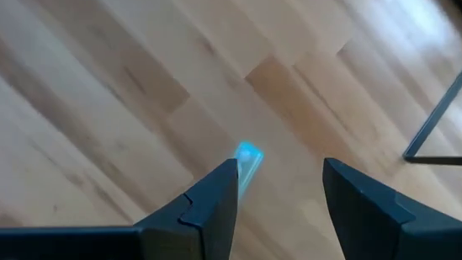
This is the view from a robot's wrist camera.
(1) how far r the fingers from the black shelf leg seen at 443,108
(in millimeters) Digits only.
Solution: 294
